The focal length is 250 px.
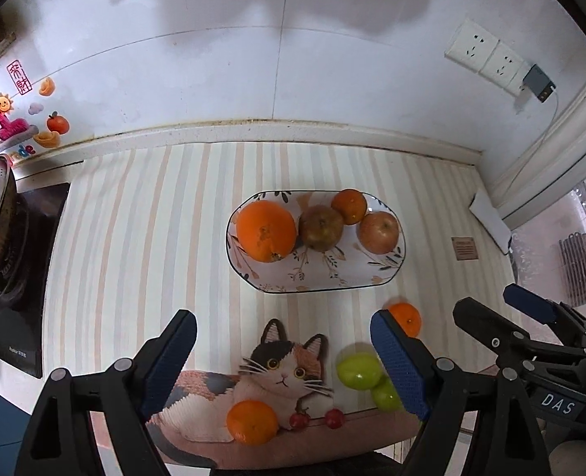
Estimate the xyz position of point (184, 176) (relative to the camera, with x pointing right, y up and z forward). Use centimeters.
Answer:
(-19.0, 10.9, 40.7)

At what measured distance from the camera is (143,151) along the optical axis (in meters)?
0.418

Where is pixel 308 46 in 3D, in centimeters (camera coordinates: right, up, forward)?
(2.6, 27.6, 28.8)

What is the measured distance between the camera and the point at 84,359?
0.260 meters

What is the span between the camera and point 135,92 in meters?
0.309

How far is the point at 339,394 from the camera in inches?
11.90

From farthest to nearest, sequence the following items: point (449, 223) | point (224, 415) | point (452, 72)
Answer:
1. point (449, 223)
2. point (452, 72)
3. point (224, 415)

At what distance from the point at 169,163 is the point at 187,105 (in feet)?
0.372

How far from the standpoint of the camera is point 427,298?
376 mm

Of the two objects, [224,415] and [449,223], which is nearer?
[224,415]

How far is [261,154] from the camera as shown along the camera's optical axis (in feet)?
1.457

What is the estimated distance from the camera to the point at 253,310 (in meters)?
0.337

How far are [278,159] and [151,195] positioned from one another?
0.236 metres

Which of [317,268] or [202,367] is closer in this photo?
[202,367]

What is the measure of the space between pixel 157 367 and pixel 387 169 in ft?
1.644

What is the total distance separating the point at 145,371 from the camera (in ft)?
0.214

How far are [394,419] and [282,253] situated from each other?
0.308 metres

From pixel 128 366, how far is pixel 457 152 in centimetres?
68.5

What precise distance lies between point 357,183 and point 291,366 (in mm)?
328

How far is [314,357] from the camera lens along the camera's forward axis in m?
0.321

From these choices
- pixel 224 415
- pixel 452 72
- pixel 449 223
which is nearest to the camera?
pixel 224 415

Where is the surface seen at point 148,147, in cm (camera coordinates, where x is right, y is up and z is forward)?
(-28.4, 18.2, 42.1)

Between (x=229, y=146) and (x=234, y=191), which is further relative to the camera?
(x=229, y=146)
